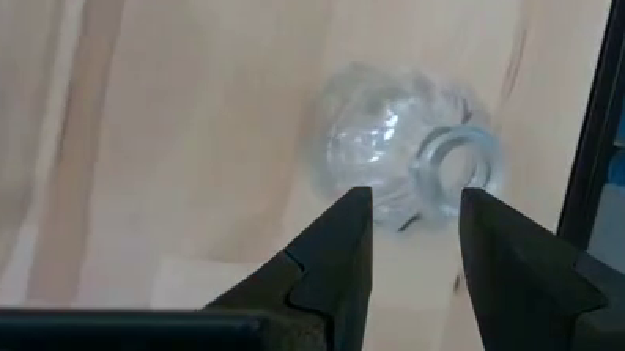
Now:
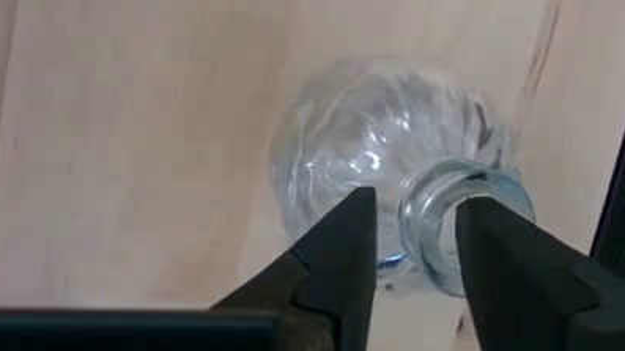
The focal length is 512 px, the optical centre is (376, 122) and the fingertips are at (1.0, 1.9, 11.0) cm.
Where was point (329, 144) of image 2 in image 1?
[355, 122]
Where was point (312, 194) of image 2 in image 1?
[344, 157]
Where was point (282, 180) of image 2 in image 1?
[320, 151]
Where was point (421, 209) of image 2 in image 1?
[425, 160]
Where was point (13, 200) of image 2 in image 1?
[111, 179]
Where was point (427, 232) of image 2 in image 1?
[432, 175]
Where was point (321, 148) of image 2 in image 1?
[349, 126]
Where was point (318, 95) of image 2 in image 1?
[344, 89]
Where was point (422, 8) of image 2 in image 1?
[422, 24]
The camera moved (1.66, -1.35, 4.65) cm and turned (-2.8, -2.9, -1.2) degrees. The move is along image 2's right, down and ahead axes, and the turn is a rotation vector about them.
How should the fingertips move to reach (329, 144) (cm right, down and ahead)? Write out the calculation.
Match in image 1: (355, 122)
Lens distortion: small
Without the rotation = (355, 122) rotated by (2.8, 2.9, 1.2) degrees = (381, 97)
Parallax in x = 381 - 329 = 52 px
Pixels from centre = 381 - 376 = 5 px
Depth = (focal length * move right - pixels from centre * move ahead) / parallax = (512 * 1.66 - 5 * 4.65) / 52 = (849.92 - 23.25) / 52 = 826.67 / 52 = 15.9 cm
Right of the camera = (x - centre x) * depth / focal length = (329 - 376) * 15.9 / 512 = -1.5 cm
Down from the camera = (y - centre y) * depth / focal length = (144 - 122) * 15.9 / 512 = 0.7 cm
From the fingertips = (right, down, depth) - fingertips = (-1.5, 0.7, 15.9) - (1.0, 1.9, 11.0) = (-2.5, -1.2, 4.9) cm
Between the fingers? no
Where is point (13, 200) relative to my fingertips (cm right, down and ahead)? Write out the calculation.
Match in image 1: (111, 179)
Lens distortion: small
Without the rotation = (111, 179) rotated by (2.8, 2.9, 1.2) degrees = (143, 148)
Parallax in x = 143 - 13 = 130 px
Pixels from centre = 143 - 376 = -233 px
Depth = (focal length * move right - pixels from centre * move ahead) / parallax = (512 * 1.66 - (-233) * 4.65) / 130 = (849.92 - (-1083.45)) / 130 = 1933.37 / 130 = 14.9 cm
Right of the camera = (x - centre x) * depth / focal length = (13 - 376) * 14.9 / 512 = -10.6 cm
Down from the camera = (y - centre y) * depth / focal length = (200 - 122) * 14.9 / 512 = 2.3 cm
From the fingertips = (right, down, depth) - fingertips = (-10.6, 2.3, 14.9) - (1.0, 1.9, 11.0) = (-11.6, 0.4, 3.9) cm
Between the fingers? no
